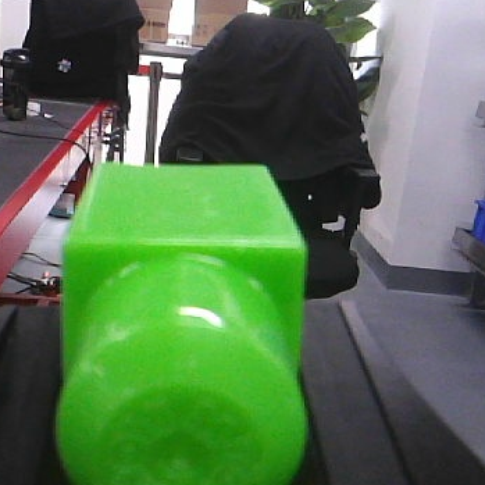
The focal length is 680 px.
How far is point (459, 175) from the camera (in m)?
3.607
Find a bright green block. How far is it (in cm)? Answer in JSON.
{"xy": [182, 420], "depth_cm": 7.6}
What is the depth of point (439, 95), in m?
3.540
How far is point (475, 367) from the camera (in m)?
2.900
